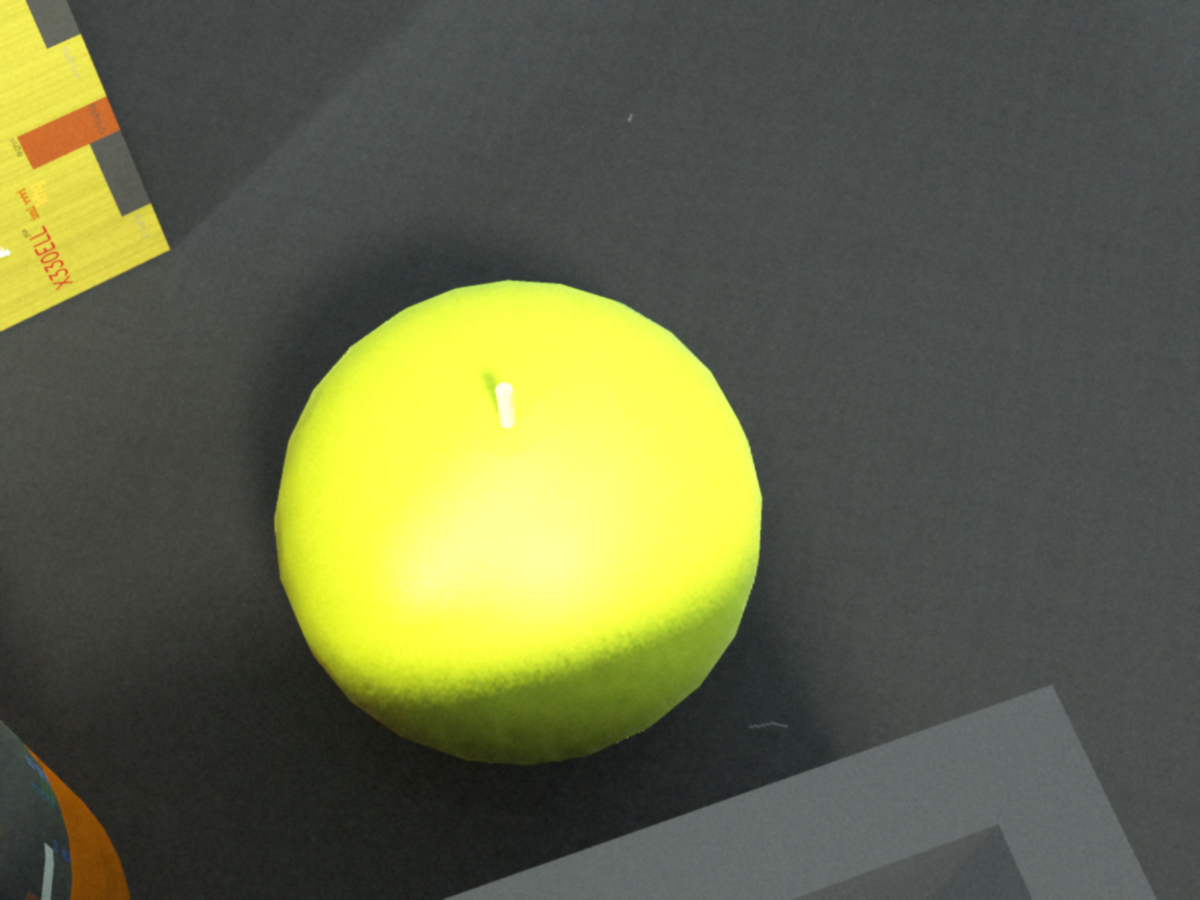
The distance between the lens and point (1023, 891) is twenty centimetres.
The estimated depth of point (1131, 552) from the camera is thirty-five centimetres.
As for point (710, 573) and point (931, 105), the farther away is point (931, 105).
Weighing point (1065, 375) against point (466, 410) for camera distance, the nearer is point (466, 410).
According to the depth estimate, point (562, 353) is twenty-eight centimetres from the camera.
